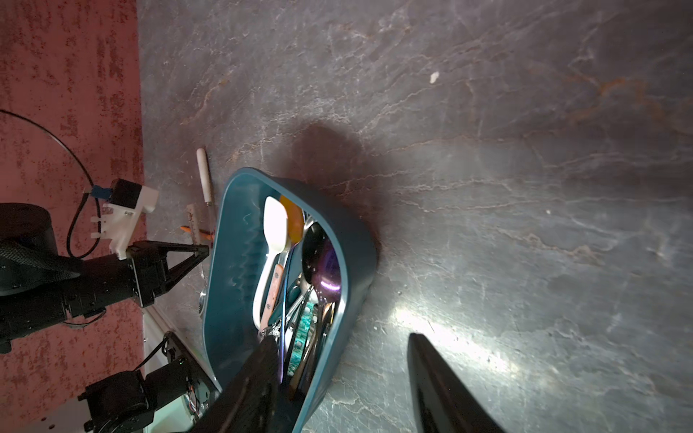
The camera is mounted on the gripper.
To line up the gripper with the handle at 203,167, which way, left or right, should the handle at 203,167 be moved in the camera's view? Right
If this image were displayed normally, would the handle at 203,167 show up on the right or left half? Left
